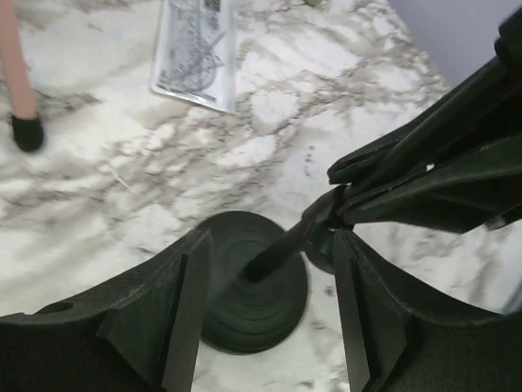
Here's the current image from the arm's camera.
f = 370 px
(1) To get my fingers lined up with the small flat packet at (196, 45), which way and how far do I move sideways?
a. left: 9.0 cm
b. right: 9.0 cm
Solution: a
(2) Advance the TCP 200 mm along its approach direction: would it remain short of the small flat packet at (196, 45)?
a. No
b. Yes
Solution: b
